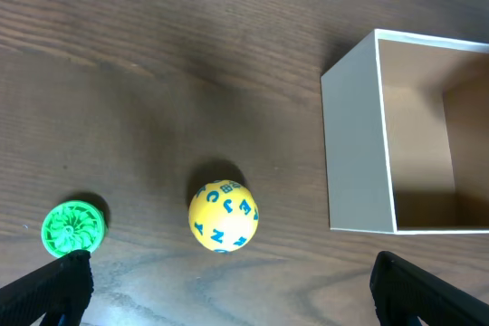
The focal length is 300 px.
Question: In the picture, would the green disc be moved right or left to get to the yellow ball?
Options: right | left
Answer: right

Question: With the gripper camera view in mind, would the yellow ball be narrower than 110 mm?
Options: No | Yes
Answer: Yes

